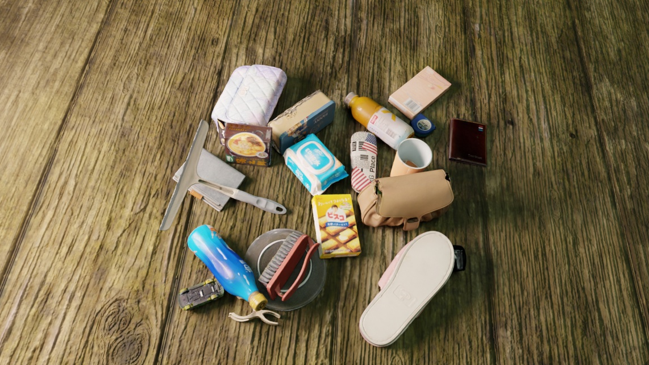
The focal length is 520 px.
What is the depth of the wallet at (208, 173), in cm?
117.1
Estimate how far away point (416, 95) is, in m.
1.348
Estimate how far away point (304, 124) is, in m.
1.214
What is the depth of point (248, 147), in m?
1.157
